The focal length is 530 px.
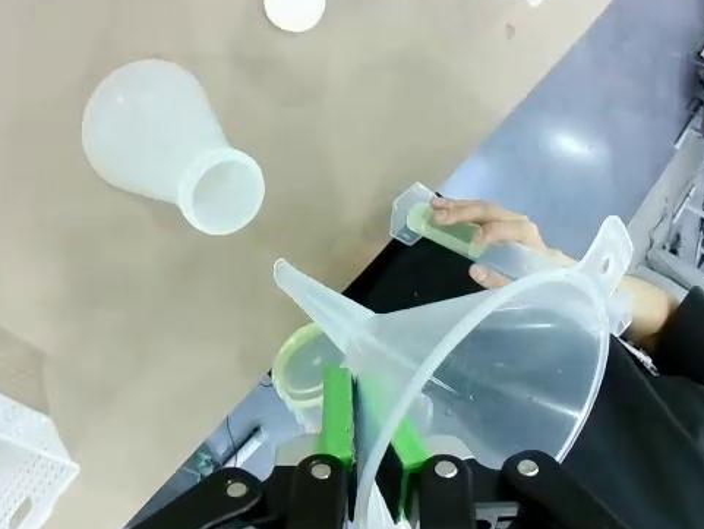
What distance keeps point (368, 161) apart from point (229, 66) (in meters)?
0.19

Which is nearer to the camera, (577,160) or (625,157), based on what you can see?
(577,160)

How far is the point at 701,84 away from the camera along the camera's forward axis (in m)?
2.91

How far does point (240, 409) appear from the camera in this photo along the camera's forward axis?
78.46 inches

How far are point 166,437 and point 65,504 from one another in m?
0.15

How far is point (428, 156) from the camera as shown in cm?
59.6

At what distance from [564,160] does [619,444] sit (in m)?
2.16

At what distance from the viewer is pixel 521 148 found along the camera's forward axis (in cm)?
213.2

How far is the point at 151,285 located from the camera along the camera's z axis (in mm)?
459

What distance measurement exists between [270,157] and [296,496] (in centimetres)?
41.0

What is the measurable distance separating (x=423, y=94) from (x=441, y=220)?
14.6cm

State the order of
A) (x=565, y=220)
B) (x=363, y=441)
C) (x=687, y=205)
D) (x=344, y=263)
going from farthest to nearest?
(x=687, y=205)
(x=565, y=220)
(x=344, y=263)
(x=363, y=441)

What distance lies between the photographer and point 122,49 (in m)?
0.35

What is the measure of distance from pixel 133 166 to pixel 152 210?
119 mm

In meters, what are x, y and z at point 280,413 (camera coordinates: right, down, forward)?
(-0.303, 0.632, 2.173)

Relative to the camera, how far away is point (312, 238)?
1.804ft

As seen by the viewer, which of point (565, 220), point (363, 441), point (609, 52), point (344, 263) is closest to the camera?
point (363, 441)

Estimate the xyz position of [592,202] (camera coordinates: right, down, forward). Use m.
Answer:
(1.353, -0.349, 2.770)

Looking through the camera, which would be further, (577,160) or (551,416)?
(577,160)

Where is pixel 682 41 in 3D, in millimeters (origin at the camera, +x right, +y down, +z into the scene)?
(2094, -1412, 2686)

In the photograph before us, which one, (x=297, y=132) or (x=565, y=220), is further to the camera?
(x=565, y=220)

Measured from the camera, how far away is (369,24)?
0.47 meters

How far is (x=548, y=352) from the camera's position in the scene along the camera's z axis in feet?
0.55
